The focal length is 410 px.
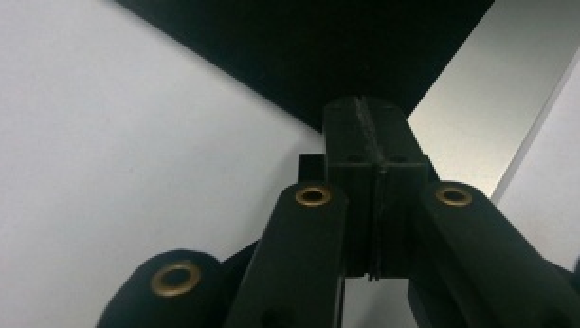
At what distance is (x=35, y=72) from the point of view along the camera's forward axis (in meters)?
0.13

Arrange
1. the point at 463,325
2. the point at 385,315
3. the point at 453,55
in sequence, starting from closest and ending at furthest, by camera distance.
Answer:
the point at 463,325
the point at 385,315
the point at 453,55

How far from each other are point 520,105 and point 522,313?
0.277 feet

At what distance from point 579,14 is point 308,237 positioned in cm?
12.9

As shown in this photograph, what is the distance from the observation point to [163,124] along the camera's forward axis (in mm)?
120

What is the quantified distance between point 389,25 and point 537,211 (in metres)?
0.07

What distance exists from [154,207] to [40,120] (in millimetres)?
45

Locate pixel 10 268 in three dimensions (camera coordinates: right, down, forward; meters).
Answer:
(-0.066, 0.025, 0.106)

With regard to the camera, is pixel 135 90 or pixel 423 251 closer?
pixel 423 251

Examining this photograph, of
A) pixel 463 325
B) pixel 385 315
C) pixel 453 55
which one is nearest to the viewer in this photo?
pixel 463 325

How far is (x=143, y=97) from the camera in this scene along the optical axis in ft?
0.41

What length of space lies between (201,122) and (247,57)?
0.03 metres

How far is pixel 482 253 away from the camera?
5.8 centimetres

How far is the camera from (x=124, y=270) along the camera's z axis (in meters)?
0.10

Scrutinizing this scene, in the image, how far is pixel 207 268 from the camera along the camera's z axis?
63mm

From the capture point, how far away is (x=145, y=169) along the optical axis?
11.4 centimetres

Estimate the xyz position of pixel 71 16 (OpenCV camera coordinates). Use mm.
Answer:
(-71, -48, 141)

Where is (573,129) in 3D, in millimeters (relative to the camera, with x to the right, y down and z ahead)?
(81, -10, 109)

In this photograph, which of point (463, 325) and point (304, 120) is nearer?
point (463, 325)

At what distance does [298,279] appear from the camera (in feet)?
0.18

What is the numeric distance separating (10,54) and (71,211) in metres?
0.06

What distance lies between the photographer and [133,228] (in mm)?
107

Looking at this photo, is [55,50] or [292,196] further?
[55,50]
